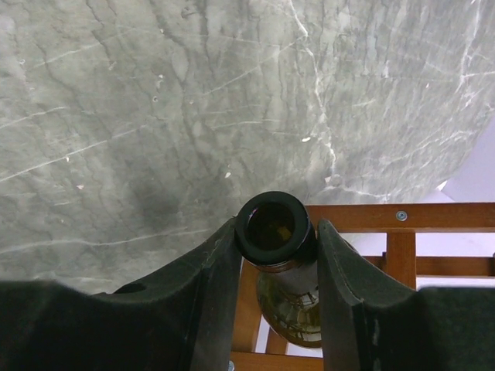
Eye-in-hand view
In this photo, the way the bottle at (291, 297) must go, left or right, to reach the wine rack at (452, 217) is right.
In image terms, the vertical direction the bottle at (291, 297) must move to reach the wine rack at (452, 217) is up.
